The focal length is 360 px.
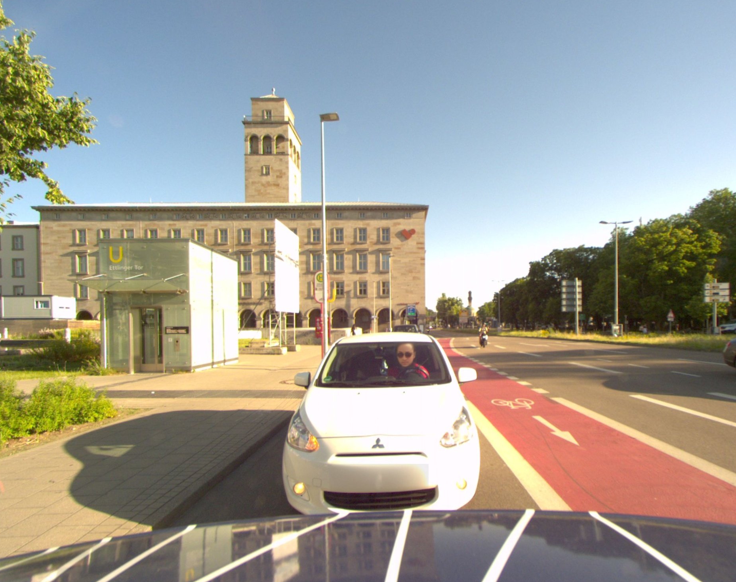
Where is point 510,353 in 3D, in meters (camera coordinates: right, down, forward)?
(7.64, 3.32, 18.18)

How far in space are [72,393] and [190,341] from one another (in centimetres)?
550

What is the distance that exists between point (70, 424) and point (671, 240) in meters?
65.7

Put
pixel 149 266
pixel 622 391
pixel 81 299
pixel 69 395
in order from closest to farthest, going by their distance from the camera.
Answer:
1. pixel 69 395
2. pixel 622 391
3. pixel 149 266
4. pixel 81 299

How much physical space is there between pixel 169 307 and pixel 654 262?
62.8 metres

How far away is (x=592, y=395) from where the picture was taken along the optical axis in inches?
289

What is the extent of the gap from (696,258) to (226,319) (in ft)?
215

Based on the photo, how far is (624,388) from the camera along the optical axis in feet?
25.6

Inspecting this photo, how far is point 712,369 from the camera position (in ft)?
32.0

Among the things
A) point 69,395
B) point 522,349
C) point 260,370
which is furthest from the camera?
point 522,349

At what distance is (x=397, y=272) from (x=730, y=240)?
4977 cm

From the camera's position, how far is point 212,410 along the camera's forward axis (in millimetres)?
7157

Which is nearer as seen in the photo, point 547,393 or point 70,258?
point 547,393

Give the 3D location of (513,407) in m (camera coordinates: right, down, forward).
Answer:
(2.91, 2.30, 6.67)

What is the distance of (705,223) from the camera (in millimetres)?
58173

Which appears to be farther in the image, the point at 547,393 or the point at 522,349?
the point at 522,349

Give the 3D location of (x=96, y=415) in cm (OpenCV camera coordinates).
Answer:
(-421, 198, 603)

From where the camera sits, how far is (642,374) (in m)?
9.76

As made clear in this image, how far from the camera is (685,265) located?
150 ft

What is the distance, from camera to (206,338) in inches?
508

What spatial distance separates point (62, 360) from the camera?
14.8 metres

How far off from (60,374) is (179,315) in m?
4.37

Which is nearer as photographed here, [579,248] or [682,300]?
[682,300]
